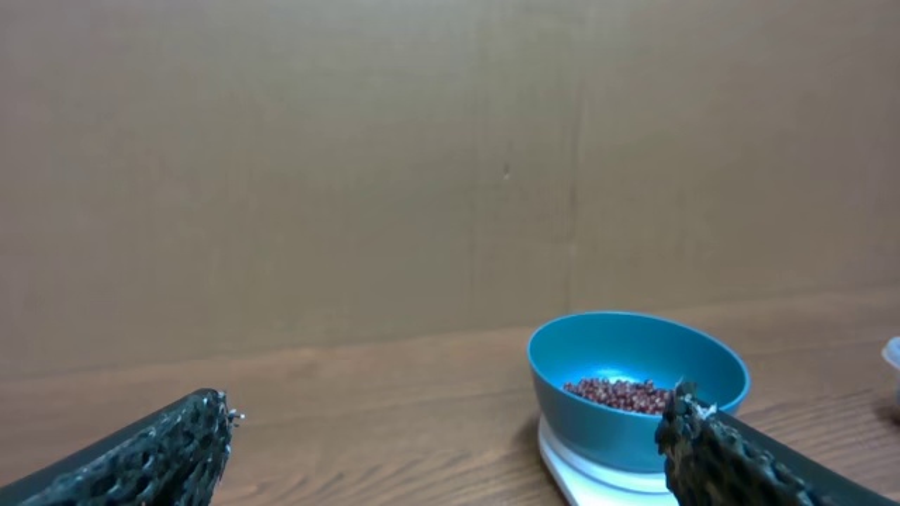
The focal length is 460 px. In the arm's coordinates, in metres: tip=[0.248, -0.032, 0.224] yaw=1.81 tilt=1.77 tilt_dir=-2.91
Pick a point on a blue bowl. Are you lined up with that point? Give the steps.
Blue bowl: at (633, 346)
Spot straight below the gripper: below the image
Gap right in the image: about 0.176 m
Gap up in the image: about 0.324 m
Image right, in the arm's axes = (cos(yaw), sin(yaw)) = (cos(1.81), sin(1.81)) = (-0.237, 0.972)
Image up, in the arm's axes = (-sin(yaw), cos(yaw)) = (-0.972, -0.237)
Move = gap right * image right + gap up * image up = 0.176 * (-0.237, 0.972) + 0.324 * (-0.972, -0.237) = (-0.357, 0.094) m
Goal = tip + move = (0.248, -0.032) + (-0.357, 0.094) = (-0.109, 0.062) m
Length of the move = sqrt((-0.357)^2 + 0.094^2) = 0.369 m
Lined up (within 0.02 m)? 0.369 >= 0.02, so no
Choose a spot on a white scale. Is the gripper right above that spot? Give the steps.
White scale: at (595, 485)
Spot straight below the gripper: below the image
Gap right in the image: about 0.107 m
Gap up in the image: about 0.205 m
Image right, in the arm's axes = (cos(yaw), sin(yaw)) = (cos(1.81), sin(1.81)) = (-0.237, 0.972)
Image up, in the arm's axes = (-sin(yaw), cos(yaw)) = (-0.972, -0.237)
Move = gap right * image right + gap up * image up = 0.107 * (-0.237, 0.972) + 0.205 * (-0.972, -0.237) = (-0.225, 0.055) m
Goal = tip + move = (0.248, -0.032) + (-0.225, 0.055) = (0.023, 0.023) m
Length of the move = sqrt((-0.225)^2 + 0.055^2) = 0.232 m
Lined up (within 0.02 m)? 0.232 >= 0.02, so no
